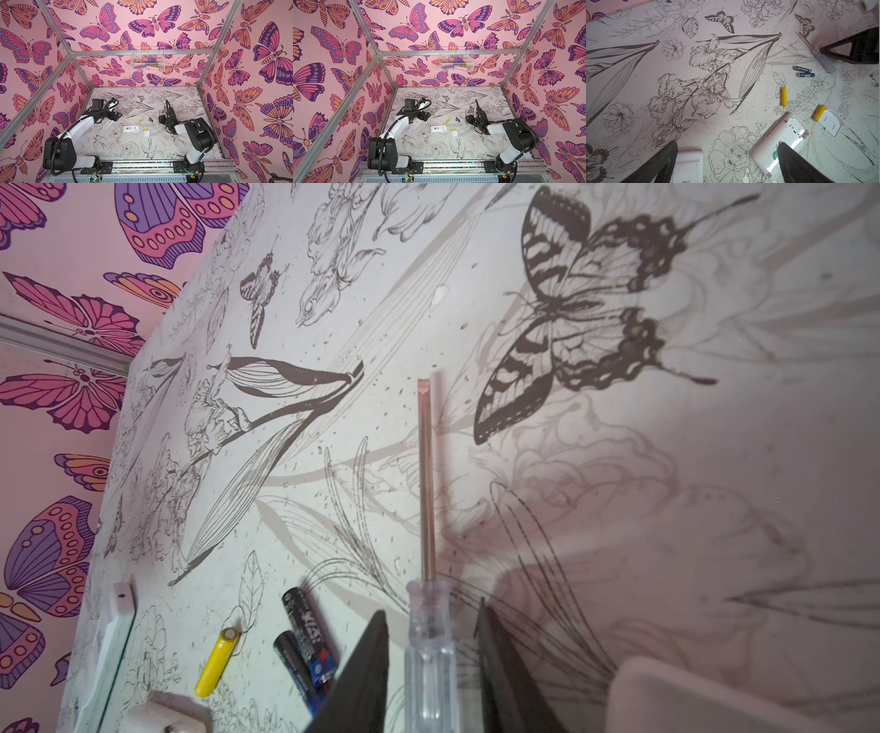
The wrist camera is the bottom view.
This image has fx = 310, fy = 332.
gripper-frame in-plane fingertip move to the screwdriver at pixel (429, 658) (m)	0.000 to the right / 0.001 down
